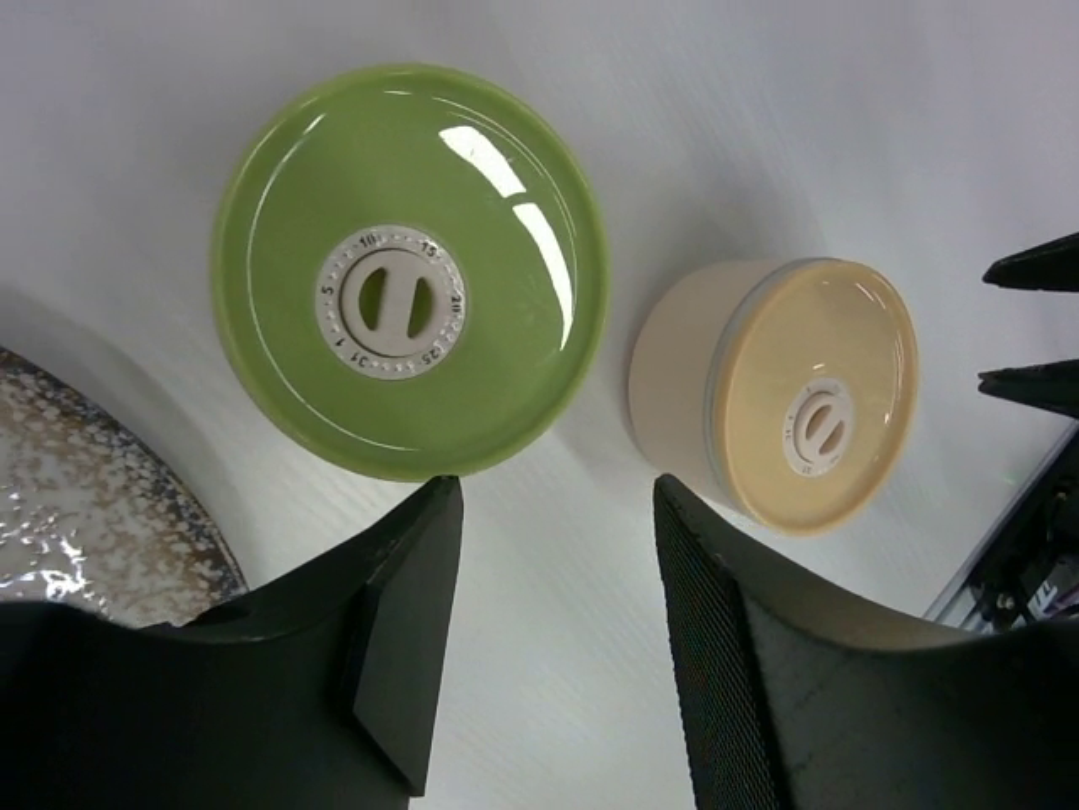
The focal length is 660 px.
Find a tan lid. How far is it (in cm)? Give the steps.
Pixel: (815, 388)
Opposite edges: (813, 260), (813, 532)
Size in pixels = 532 - 260 = 272 px
Actual size ≈ 11.3 cm
Distance = focal length * actual size / size in pixels = 660 * 11.3 / 272 = 27.4 cm
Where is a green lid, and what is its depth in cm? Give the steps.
Pixel: (410, 262)
Opposite edges: (410, 66), (410, 480)
Size in pixels = 480 - 66 = 414 px
Actual size ≈ 11.1 cm
Distance = focal length * actual size / size in pixels = 660 * 11.1 / 414 = 17.7 cm
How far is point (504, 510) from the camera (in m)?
0.288
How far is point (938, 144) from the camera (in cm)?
37.9
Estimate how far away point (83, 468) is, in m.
0.199
